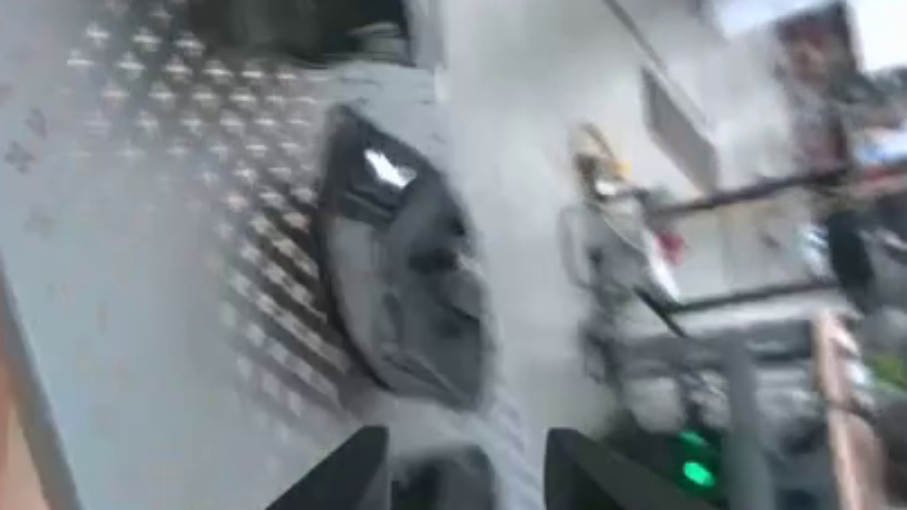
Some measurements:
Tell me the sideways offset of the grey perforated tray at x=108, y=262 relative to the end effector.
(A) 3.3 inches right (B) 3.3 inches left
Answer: B
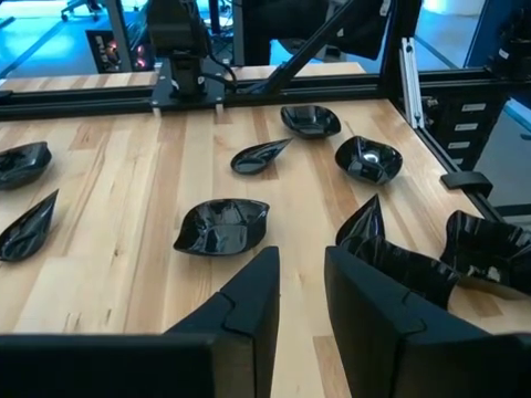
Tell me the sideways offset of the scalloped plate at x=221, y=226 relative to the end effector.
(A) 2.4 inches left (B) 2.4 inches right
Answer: A
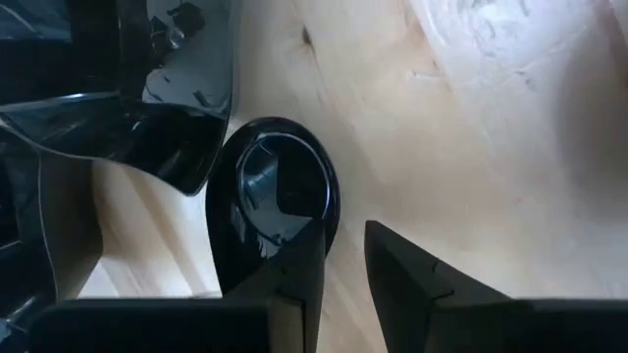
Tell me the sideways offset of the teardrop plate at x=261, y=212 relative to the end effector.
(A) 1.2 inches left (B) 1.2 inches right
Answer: A
